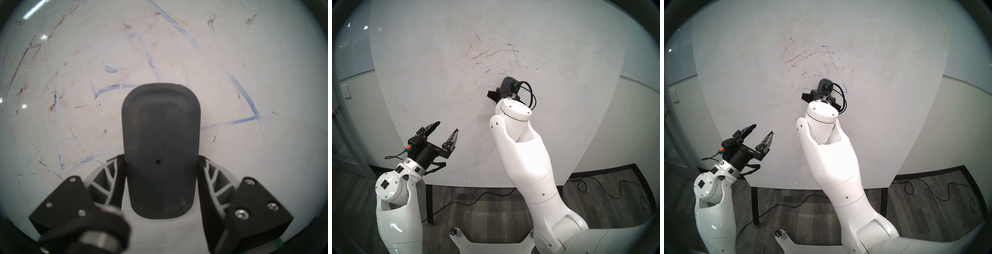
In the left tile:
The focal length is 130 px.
If I'm looking through this camera, how far away is point (188,131)?
A: 19 centimeters
B: 7 centimeters
C: 10 centimeters
D: 14 centimeters
C: 10 centimeters
If I'm looking through this camera, how far away is the eraser at (161,150)?
A: 6 centimeters
B: 10 centimeters
C: 4 centimeters
D: 15 centimeters
B: 10 centimeters
If I'm looking through this camera, how far away is point (40,89)?
A: 10 centimeters
B: 15 centimeters
A: 10 centimeters
If I'm looking through this camera, how far away is point (266,29)?
A: 10 centimeters
B: 21 centimeters
A: 10 centimeters
If I'm looking through this camera, how far away is point (130,188)?
A: 5 centimeters
B: 11 centimeters
B: 11 centimeters
If I'm looking through this camera, how far away is point (97,117)?
A: 23 centimeters
B: 11 centimeters
B: 11 centimeters
